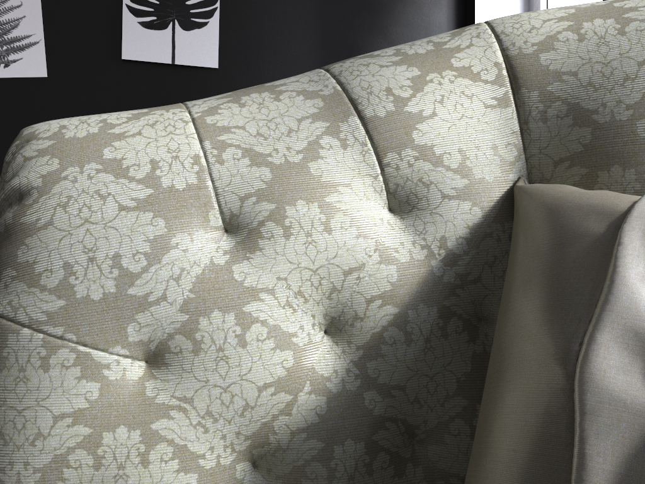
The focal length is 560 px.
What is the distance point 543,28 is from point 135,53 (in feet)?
6.59

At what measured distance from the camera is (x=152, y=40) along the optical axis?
2388 millimetres

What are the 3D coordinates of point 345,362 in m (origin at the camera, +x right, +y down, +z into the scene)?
(0.03, 0.13, 0.68)

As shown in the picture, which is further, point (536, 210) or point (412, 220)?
point (412, 220)

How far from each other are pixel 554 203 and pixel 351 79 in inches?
13.1

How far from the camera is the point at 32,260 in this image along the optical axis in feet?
2.05

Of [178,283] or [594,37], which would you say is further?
[594,37]

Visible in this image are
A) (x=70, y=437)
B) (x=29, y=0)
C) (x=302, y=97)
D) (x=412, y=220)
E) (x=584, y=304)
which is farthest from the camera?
(x=29, y=0)

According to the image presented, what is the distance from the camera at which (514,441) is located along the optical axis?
0.47 metres

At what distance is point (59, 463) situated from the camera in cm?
59

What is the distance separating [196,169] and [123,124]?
13 centimetres

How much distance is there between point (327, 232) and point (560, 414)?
0.34 meters

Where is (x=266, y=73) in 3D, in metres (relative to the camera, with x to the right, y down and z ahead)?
(-0.25, -0.82, 2.54)

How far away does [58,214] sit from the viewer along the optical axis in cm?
64

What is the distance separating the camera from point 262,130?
731 millimetres

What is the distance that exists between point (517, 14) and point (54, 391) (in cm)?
81

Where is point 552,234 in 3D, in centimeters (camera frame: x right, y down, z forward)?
(24, -2, 58)

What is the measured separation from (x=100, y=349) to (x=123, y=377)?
41 mm

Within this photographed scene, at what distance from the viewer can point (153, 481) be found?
1.97 feet

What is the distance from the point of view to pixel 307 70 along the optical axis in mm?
2589

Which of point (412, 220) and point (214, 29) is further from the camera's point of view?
point (214, 29)

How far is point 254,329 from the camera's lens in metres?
0.65

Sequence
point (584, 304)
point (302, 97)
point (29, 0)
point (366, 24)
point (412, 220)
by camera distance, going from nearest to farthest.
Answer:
point (584, 304), point (412, 220), point (302, 97), point (29, 0), point (366, 24)
